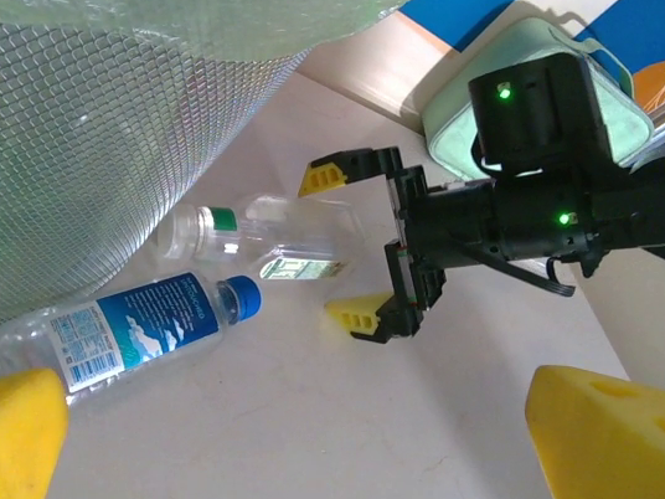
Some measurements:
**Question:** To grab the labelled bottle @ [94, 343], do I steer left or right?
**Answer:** left

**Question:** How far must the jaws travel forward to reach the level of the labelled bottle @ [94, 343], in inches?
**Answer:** 4.7

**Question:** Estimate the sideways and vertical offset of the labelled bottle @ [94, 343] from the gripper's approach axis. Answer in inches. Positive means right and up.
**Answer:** [-3.9, -3.6]

